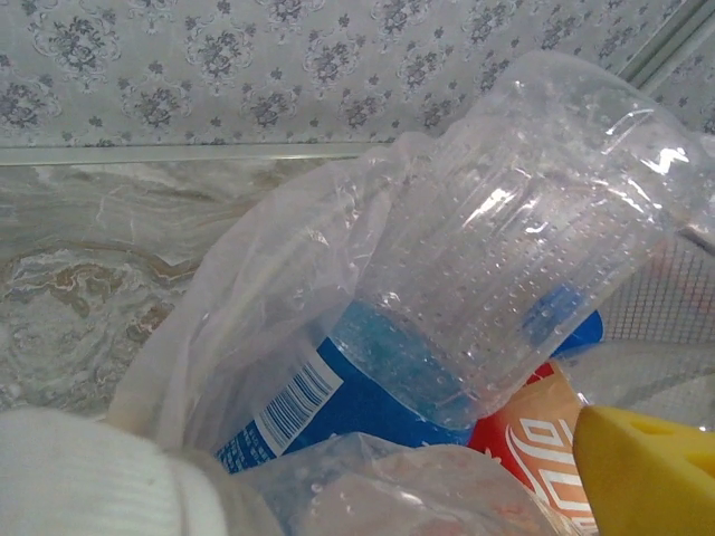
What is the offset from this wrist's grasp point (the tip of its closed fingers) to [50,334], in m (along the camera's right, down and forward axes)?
(-0.241, 0.016, 0.241)

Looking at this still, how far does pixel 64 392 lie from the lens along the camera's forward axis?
316 mm

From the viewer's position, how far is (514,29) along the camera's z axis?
51.5 centimetres

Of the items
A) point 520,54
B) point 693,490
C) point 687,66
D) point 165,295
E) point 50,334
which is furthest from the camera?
point 687,66

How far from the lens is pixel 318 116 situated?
20.73 inches

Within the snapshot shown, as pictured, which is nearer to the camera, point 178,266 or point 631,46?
point 178,266

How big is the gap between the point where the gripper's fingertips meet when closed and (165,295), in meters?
0.334

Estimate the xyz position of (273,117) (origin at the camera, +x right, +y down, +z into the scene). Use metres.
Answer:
(-0.104, -0.174, 0.504)

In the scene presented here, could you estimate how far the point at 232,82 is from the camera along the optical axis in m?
0.446

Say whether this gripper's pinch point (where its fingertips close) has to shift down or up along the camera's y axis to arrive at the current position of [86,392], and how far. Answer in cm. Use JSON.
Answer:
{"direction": "down", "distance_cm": 5.7}

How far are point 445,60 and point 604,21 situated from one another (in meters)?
0.226

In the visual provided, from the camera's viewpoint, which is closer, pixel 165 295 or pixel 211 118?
pixel 165 295

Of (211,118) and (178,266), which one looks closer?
(178,266)

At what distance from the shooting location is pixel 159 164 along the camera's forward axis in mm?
447

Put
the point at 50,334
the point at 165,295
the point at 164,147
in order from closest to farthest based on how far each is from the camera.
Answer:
the point at 50,334, the point at 165,295, the point at 164,147

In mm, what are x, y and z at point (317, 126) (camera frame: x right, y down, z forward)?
(-56, -175, 540)

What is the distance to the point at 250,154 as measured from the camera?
50.0cm

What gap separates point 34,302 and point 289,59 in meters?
0.321

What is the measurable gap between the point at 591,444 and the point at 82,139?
51.0cm

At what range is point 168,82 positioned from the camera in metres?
0.421

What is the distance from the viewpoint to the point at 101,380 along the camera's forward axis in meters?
0.329

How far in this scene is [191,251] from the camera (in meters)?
0.408

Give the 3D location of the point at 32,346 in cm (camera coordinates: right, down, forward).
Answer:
(-24.8, 5.9, 32.5)

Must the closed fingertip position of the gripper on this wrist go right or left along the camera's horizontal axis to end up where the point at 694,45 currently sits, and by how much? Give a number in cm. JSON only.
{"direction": "right", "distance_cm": 45.2}

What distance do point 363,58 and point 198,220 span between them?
0.249 metres

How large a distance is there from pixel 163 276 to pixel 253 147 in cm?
19.5

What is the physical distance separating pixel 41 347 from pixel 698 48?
32.85 inches
